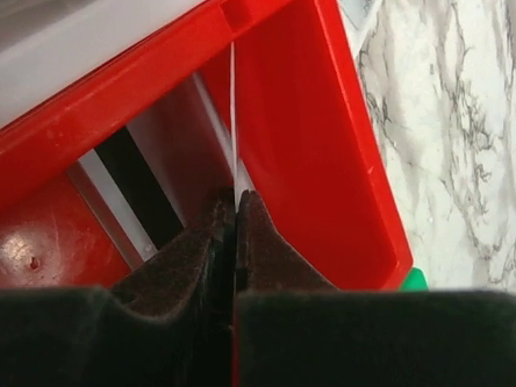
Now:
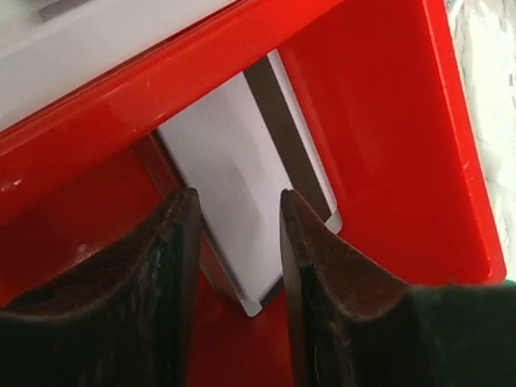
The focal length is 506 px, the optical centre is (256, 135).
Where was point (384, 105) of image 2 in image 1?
[295, 116]
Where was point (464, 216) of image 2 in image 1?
[371, 215]
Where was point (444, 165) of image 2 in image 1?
[351, 171]
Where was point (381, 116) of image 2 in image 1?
[294, 126]
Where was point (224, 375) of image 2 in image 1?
hidden
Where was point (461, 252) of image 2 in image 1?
[372, 247]
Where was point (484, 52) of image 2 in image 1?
[405, 45]
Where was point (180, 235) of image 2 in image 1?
on the gripper
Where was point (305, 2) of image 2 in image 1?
[202, 40]
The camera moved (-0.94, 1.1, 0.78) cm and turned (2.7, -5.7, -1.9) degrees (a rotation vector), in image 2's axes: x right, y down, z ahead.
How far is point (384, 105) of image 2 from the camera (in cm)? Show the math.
In image 1: (295, 116)
Lens distortion: small
Corrected for the turn = (295, 116) rotated by (-2.7, 5.7, 1.9) degrees = (346, 142)
Parallax in x = 346 - 384 = -38 px
Pixels from centre = 346 - 256 = 90 px
Depth = (focal length * move right - pixels from centre * move ahead) / parallax = (506 * (-0.94) - 90 * 0.78) / (-38) = (-475.64 - 70.2) / (-38) = -545.84 / (-38) = 14.4 cm
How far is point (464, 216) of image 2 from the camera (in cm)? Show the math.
In image 1: (371, 215)
Lens distortion: small
Corrected for the turn = (371, 215) rotated by (-2.7, 5.7, 1.9) degrees = (423, 247)
Parallax in x = 423 - 464 = -41 px
Pixels from centre = 423 - 256 = 167 px
Depth = (focal length * move right - pixels from centre * move ahead) / parallax = (506 * (-0.94) - 167 * 0.78) / (-41) = (-475.64 - 130.26) / (-41) = -605.9 / (-41) = 14.8 cm
